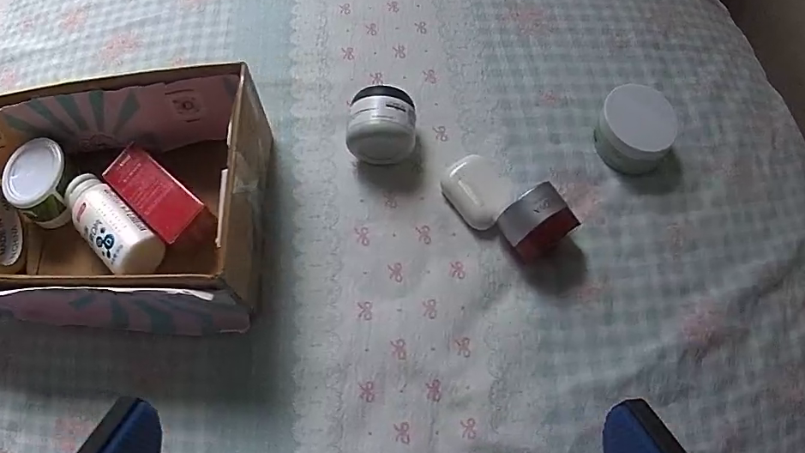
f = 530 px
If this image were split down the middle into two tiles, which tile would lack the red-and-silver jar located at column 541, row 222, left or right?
left

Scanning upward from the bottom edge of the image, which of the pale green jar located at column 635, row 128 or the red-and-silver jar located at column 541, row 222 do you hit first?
the red-and-silver jar

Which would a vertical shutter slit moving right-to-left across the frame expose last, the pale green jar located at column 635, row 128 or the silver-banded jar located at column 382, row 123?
the silver-banded jar

